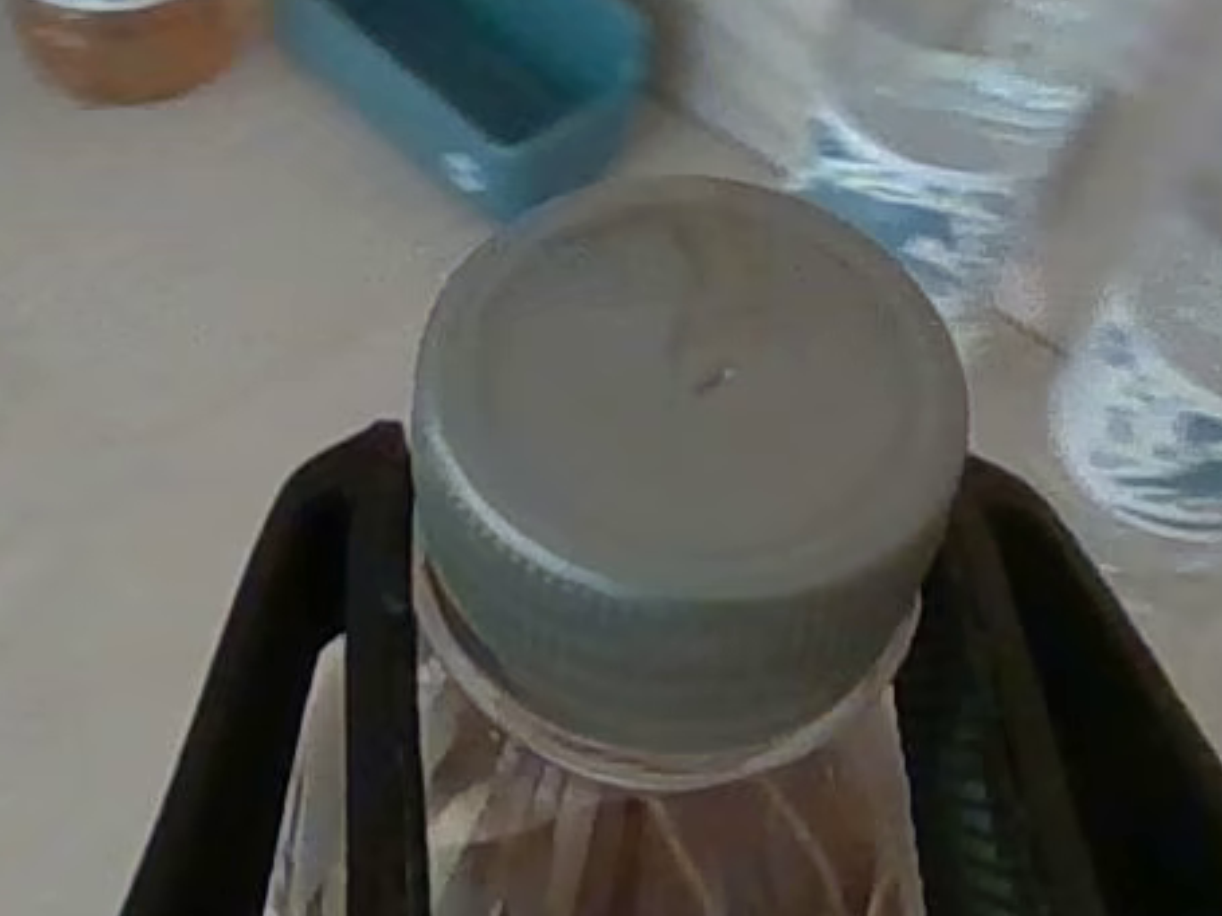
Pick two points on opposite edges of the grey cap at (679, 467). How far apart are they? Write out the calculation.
Real size ≈ 3.4 cm
Edge pixels: (414, 467), (960, 467)
Apparent size = 960 − 414 = 546 px
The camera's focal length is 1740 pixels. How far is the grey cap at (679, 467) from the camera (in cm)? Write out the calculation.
Depth = focal length × real size ÷ apparent size = 1740 × 3.4 ÷ 546 = 10.8 cm
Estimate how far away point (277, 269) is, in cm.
49.2
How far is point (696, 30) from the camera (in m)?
0.505
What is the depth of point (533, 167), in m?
0.480
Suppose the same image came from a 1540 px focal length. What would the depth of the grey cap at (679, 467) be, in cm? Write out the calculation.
Depth = focal length × real size ÷ apparent size = 1540 × 3.4 ÷ 546 = 9.6 cm
